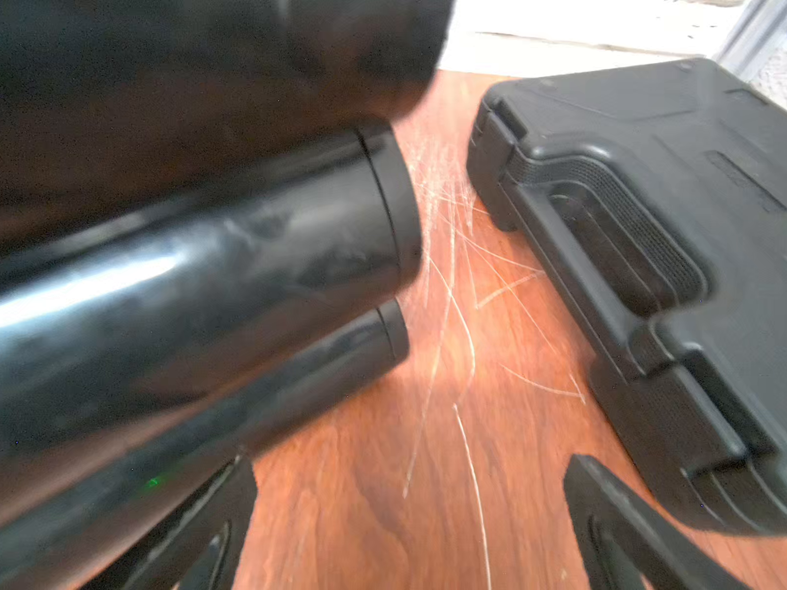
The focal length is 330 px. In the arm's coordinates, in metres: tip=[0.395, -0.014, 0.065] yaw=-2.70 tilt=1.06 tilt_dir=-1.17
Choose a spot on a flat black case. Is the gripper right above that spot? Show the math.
Flat black case: at (722, 256)
Where the gripper would land: (407, 495)
Error right in the image ≈ 0.135 m
Error up in the image ≈ 0.083 m
Image right, in the arm's axes = (cos(yaw), sin(yaw)) = (cos(-2.70), sin(-2.70)) = (-0.904, -0.427)
Image up, in the arm's axes = (-sin(yaw), cos(yaw)) = (0.427, -0.904)
Move = error right * image right + error up * image up = 0.135 * (-0.904, -0.427) + 0.083 * (0.427, -0.904) = (-0.087, -0.133) m
Target = tip + move = (0.395, -0.014) + (-0.087, -0.133) = (0.308, -0.147) m
Distance to move = sqrt((-0.087)^2 + (-0.133)^2) = 0.159 m
Lined up (within 0.02 m)? 0.159 >= 0.02, so no
